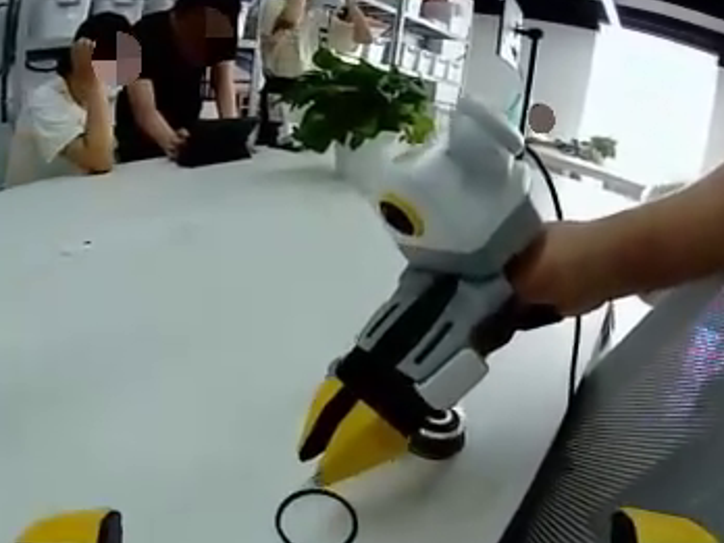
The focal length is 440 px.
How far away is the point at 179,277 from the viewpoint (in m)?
0.453

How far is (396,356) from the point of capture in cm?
24.0

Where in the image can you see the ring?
(319, 525)

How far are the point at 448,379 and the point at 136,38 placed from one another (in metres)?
1.341

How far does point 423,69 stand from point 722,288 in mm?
4361

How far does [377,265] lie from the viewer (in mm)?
541

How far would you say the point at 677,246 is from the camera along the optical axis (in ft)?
0.733

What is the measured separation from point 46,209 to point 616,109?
227.80 inches

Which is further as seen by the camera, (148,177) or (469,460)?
(148,177)

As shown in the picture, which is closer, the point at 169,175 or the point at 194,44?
the point at 169,175

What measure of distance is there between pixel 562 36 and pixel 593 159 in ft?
7.205

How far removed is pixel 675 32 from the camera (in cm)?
382.6

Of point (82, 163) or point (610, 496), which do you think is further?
point (82, 163)

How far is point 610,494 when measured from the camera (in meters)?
0.200

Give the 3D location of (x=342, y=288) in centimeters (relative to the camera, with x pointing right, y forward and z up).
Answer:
(-2.1, 47.2, -1.8)

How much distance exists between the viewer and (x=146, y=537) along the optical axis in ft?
0.573

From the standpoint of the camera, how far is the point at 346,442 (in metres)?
0.199

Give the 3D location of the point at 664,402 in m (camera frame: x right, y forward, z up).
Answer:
(0.197, 0.227, -0.081)
